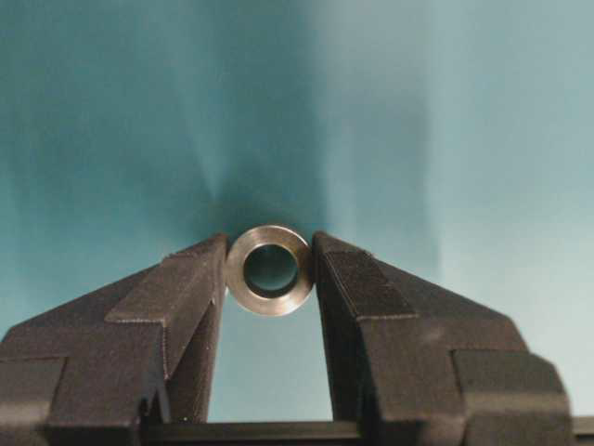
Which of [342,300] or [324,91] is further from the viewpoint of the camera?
[324,91]

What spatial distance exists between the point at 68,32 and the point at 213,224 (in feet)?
0.202

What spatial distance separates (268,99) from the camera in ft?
0.507

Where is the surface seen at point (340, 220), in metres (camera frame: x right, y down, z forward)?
(0.015, 0.000, 0.162)

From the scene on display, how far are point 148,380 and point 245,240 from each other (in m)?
0.070

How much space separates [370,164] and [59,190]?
84 millimetres

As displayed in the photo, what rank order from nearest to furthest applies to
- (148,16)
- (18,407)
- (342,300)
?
(18,407) < (342,300) < (148,16)

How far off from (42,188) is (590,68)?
149 mm

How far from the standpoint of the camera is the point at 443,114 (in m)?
0.156

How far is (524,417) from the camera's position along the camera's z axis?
2.91 inches

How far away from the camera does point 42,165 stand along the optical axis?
0.514ft

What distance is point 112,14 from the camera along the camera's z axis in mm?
149

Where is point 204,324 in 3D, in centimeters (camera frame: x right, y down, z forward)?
(-1.9, 2.4, 13.5)

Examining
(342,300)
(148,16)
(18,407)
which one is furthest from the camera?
(148,16)

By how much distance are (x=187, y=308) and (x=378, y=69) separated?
0.082 meters

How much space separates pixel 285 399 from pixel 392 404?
101mm

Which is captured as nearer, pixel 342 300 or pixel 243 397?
pixel 342 300

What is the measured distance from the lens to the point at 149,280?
0.379 feet

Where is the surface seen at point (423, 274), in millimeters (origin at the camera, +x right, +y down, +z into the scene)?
(39, 16, 165)

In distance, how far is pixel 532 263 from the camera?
0.542ft

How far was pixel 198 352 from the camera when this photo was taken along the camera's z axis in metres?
0.130

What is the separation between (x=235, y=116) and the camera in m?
0.155
